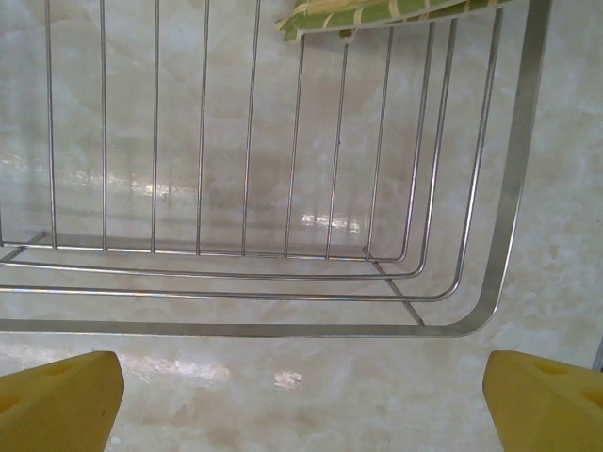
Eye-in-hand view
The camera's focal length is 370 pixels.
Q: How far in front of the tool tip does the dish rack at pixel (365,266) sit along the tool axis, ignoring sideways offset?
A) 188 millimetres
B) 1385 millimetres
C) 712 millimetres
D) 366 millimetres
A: A)
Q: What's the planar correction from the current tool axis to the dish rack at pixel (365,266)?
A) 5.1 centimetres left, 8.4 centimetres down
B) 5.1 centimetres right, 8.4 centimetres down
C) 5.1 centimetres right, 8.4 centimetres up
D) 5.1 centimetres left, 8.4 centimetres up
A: B)
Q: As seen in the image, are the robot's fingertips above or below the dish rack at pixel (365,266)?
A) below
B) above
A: A)
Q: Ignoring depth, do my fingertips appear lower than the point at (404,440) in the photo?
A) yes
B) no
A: B)
